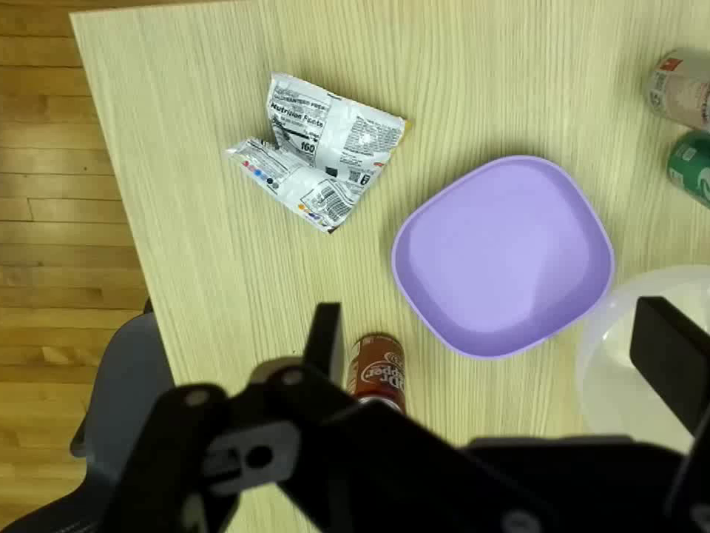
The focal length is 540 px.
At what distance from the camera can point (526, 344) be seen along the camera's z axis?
1.718ft

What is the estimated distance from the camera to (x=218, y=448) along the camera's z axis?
101 millimetres

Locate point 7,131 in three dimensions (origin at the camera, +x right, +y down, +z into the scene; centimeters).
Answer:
(-77.4, -30.2, 124.9)

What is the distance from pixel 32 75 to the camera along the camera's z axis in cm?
119.2

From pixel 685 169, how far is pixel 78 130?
1219 millimetres

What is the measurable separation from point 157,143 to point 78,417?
1.361 m

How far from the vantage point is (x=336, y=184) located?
47.2cm

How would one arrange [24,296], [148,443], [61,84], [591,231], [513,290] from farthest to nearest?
[24,296], [61,84], [513,290], [591,231], [148,443]

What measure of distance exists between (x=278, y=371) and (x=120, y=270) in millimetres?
1385

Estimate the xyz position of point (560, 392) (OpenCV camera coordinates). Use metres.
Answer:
(0.224, 0.138, 0.579)

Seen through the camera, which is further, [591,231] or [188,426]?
[591,231]

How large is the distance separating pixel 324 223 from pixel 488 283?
171mm

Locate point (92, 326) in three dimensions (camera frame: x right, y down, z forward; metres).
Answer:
(-0.682, 0.155, 1.454)

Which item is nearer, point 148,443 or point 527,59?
point 148,443

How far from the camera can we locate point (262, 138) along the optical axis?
1.588ft

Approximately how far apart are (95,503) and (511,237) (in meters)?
0.874

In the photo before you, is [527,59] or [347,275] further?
[347,275]

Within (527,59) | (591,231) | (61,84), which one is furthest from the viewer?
(61,84)

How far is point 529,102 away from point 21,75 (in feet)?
3.823

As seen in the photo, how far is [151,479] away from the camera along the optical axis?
86 millimetres

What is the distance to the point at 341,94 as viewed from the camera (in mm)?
463

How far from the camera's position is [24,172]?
1.287 m

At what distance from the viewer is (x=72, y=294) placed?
141.7cm
